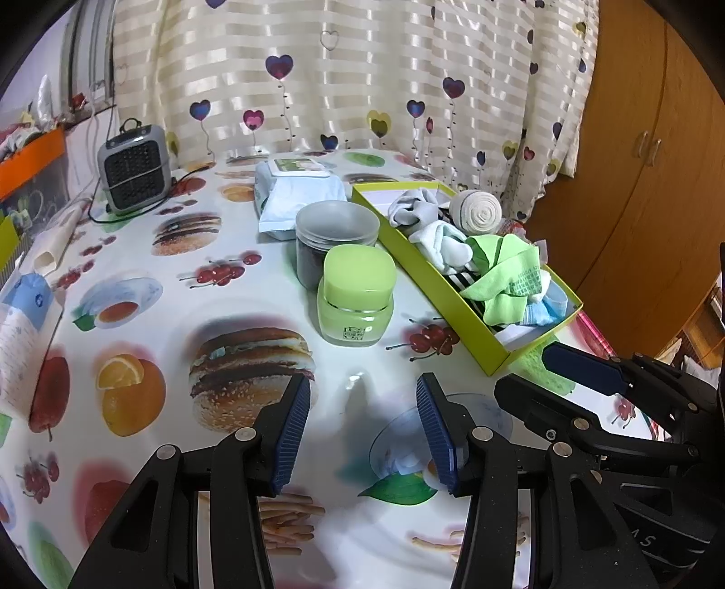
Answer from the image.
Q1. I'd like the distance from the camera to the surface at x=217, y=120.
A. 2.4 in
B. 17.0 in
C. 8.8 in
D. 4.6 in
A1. B

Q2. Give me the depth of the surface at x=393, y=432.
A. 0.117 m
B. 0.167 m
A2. B

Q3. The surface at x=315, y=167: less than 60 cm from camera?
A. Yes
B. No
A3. A

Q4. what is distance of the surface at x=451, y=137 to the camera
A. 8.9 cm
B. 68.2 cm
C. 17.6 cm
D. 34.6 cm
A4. B

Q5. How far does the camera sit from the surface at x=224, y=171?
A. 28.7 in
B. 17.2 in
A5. B

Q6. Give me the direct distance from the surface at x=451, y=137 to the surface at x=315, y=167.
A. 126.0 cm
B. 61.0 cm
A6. B

